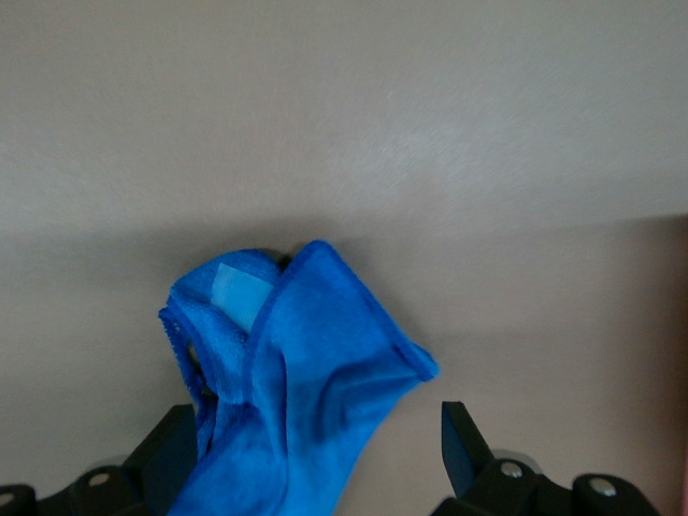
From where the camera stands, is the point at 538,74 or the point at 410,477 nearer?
the point at 538,74

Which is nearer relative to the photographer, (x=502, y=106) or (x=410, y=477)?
(x=502, y=106)

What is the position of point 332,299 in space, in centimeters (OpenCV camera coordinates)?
(-0.6, 1.8, 18.6)

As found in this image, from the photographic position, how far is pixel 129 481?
0.10m

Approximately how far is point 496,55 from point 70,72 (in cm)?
19.8

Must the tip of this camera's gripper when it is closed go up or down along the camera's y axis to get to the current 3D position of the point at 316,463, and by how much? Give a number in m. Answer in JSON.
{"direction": "down", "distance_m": 0.035}

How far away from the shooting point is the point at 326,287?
0.18 m

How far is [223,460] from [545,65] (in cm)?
23.4

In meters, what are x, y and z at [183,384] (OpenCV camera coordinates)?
(-0.083, 0.064, 0.212)

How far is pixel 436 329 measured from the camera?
8.29 inches

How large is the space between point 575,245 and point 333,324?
0.13m

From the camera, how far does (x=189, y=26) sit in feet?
0.62

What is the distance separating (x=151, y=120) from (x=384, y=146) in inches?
4.35

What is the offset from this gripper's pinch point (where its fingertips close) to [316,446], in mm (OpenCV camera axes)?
(-3, 27, 29)

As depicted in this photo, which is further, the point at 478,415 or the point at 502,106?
the point at 478,415

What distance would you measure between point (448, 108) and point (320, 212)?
78 millimetres

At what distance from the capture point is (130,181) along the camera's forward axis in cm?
19.7

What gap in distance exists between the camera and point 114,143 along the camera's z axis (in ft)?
0.64

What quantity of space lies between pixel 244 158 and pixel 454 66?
0.11 m

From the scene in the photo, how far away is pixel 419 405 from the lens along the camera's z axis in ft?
0.71

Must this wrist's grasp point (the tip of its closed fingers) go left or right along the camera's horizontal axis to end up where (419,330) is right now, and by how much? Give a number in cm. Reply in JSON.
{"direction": "right", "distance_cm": 4.8}

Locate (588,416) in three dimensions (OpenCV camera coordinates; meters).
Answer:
(0.128, 0.083, 0.219)

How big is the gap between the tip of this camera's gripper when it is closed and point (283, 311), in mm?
45

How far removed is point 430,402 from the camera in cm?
21.6

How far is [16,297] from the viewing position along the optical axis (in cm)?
20.4
